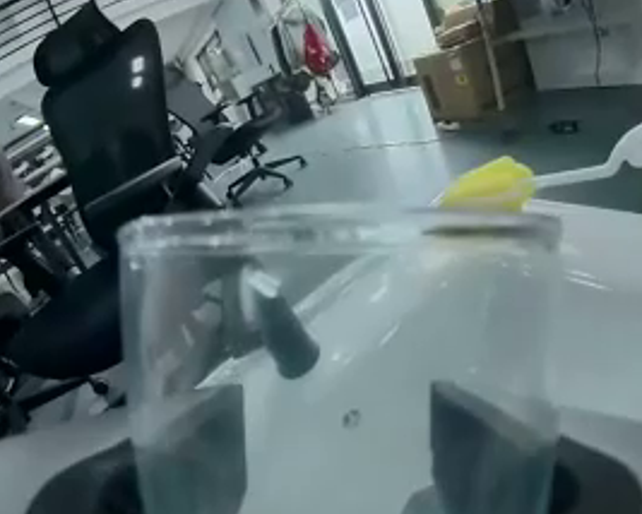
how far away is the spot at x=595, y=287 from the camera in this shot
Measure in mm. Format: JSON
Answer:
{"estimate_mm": 270}
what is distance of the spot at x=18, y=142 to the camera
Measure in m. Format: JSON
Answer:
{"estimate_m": 4.508}
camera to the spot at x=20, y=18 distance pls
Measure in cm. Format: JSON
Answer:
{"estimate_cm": 359.3}
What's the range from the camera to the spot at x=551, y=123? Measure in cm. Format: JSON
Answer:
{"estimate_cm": 160.9}
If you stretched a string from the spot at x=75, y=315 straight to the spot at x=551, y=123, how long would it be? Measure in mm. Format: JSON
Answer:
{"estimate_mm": 2121}
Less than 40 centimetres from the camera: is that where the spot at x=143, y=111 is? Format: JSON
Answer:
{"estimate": false}
